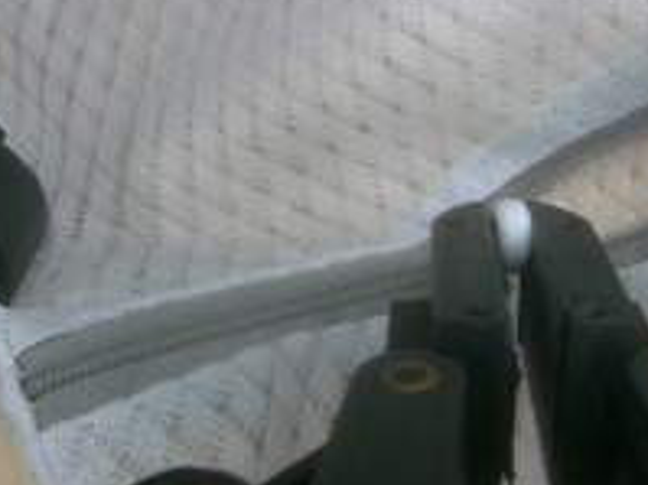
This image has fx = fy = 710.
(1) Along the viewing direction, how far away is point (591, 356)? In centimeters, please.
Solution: Roughly 6.8 centimeters.
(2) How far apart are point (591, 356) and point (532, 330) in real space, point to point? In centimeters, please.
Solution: Roughly 1.4 centimeters.
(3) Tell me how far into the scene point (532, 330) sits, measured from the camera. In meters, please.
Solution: Roughly 0.081 meters.
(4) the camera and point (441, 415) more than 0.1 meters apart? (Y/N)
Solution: N.
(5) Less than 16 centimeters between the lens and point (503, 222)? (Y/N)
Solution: Y.
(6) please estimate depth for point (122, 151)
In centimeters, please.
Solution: Roughly 14.0 centimeters.
